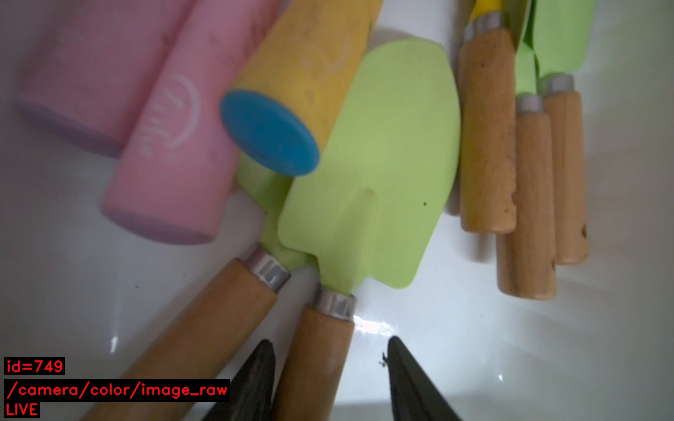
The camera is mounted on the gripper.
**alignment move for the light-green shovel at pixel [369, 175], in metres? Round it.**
Right by 0.01 meters and up by 0.06 meters

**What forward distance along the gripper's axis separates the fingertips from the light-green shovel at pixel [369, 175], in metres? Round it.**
Roughly 0.02 meters

